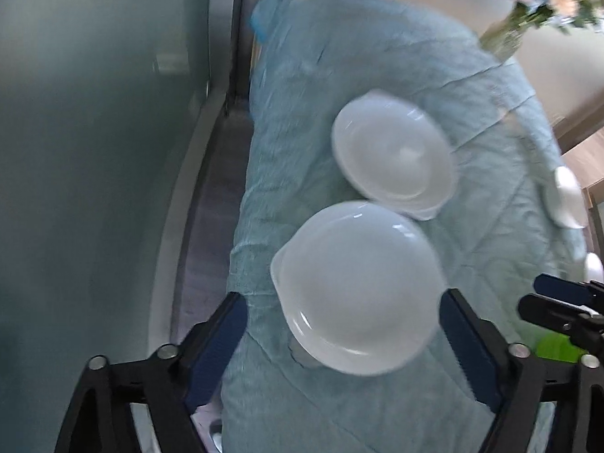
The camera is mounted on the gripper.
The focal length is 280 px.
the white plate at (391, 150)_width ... 5.8 inches
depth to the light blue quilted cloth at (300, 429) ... 6.4 inches
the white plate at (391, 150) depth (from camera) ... 11.0 inches
